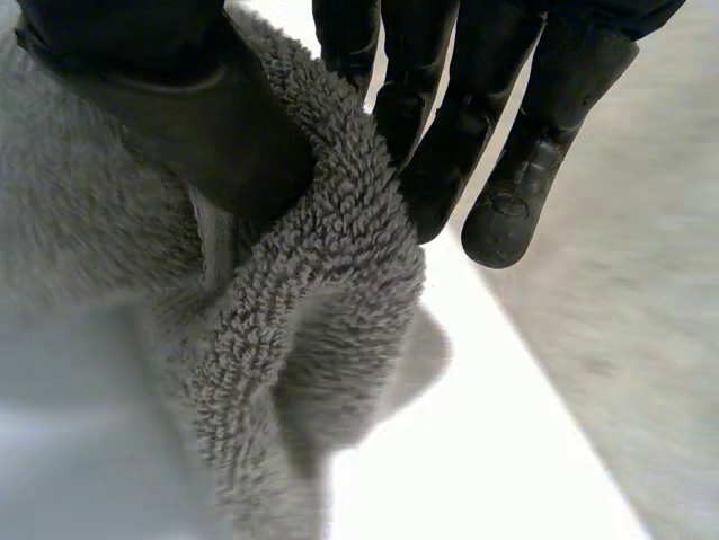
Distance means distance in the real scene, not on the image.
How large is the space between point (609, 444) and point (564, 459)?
0.461 ft

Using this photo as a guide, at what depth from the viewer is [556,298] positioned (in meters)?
0.65

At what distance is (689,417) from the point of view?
547mm

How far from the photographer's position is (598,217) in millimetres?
623

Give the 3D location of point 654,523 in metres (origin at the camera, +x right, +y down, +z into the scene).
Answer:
(0.370, 0.318, 0.559)

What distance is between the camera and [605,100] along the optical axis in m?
0.63

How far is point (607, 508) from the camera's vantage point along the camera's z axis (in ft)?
1.69

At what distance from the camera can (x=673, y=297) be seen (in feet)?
1.86

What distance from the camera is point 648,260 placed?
58.5cm

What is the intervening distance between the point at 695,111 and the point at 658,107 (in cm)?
4.1

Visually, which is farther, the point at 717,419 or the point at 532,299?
the point at 532,299

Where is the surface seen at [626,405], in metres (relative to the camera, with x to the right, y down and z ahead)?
(0.352, 0.179, 0.587)

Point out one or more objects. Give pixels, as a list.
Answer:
- towel (326, 291)

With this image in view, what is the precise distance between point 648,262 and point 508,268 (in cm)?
18.4

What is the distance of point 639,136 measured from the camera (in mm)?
602

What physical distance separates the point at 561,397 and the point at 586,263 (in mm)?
195
